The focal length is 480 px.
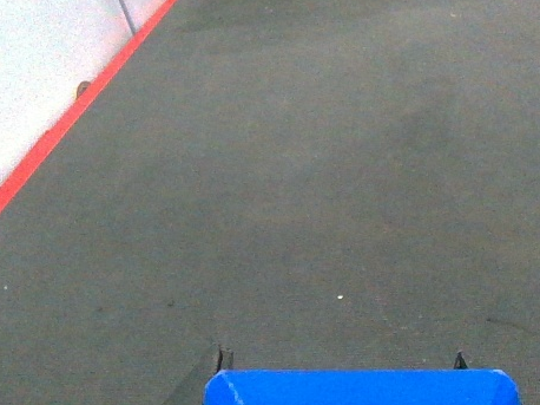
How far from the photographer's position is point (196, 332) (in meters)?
0.394

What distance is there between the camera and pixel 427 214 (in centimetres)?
43.8

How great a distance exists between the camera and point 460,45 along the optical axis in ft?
2.339

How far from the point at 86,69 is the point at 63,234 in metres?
0.492

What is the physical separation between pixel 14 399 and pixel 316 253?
0.917ft

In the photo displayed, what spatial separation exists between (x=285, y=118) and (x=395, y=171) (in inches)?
7.91

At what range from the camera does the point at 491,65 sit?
2.108 ft

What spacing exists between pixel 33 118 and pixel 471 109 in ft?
2.157

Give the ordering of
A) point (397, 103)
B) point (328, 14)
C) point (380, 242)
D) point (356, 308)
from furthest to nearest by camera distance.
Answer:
point (328, 14)
point (397, 103)
point (380, 242)
point (356, 308)

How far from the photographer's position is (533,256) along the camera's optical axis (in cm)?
37.0

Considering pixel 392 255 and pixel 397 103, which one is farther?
pixel 397 103

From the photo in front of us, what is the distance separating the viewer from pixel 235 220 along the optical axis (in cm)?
50.1

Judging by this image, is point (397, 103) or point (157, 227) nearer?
point (157, 227)

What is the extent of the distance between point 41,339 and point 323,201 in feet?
0.970

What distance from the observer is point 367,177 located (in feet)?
1.654

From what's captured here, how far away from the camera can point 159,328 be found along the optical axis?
0.407m

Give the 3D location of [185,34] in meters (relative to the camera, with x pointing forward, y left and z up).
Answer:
(1.030, 0.172, 0.345)

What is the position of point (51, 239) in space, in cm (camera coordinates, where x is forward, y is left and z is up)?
(56.0, 24.9, -4.3)

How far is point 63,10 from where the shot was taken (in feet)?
2.937

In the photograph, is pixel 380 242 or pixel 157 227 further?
pixel 157 227

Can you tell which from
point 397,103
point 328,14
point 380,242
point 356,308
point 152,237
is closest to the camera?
point 356,308

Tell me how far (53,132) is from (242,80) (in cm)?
31.7

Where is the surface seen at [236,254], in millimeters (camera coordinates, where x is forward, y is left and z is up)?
(457, 32, -51)
